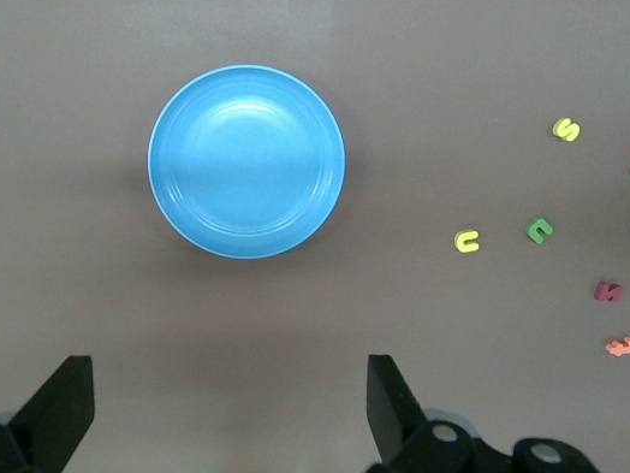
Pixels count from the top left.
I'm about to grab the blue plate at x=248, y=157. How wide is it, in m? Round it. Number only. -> 0.20
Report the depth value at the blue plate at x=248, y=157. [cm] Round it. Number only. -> 48
